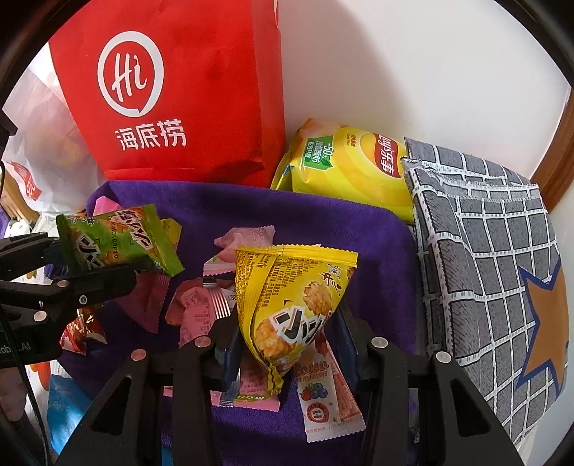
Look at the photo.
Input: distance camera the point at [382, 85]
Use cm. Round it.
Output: Looks like 19 cm.
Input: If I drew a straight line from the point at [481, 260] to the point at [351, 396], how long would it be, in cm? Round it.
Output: Best guess: 17 cm.
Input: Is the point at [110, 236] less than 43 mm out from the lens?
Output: no
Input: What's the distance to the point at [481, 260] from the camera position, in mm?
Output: 152 mm, roughly.
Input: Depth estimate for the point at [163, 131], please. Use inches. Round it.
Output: Estimated at 6 in.
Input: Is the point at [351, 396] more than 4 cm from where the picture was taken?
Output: yes
